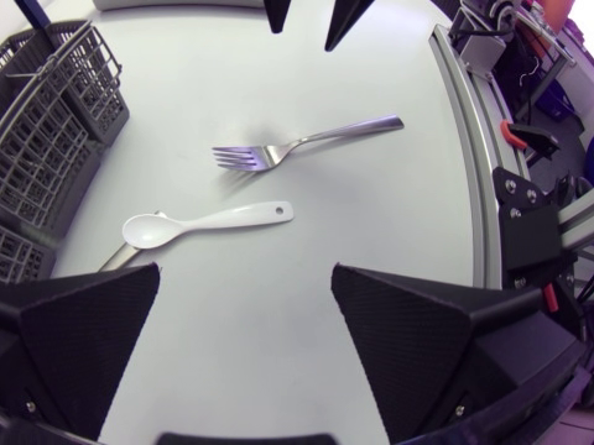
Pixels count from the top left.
Give me the range from the camera to the spot at pixel (465, 116). Use cm. Tell me briefly.

27.2 cm.

Q: distance between the spot at pixel (465, 116) and the spot at pixel (338, 234)? Use cm. Tell me briefly.

Approximately 21.9 cm.

How far would I have to move to get from the spot at pixel (349, 47) to the spot at pixel (333, 114) in a straight line? Use cm. Tell me briefly.

About 13.3 cm.

Depth check: which is nearer the camera, the spot at pixel (333, 114) or the spot at pixel (202, 182)? Answer in a sentence.

The spot at pixel (202, 182) is closer to the camera.

How much distance separates the camera from the spot at pixel (410, 14)? Use cm. Answer in a sentence.

Its depth is about 39.0 cm.

I need to know: is the spot at pixel (334, 339) over 11 cm from the camera? True or false?

True

Do you think the spot at pixel (338, 234) or the spot at pixel (349, 47) is closer to the camera? Answer in a sentence.

The spot at pixel (338, 234) is in front.

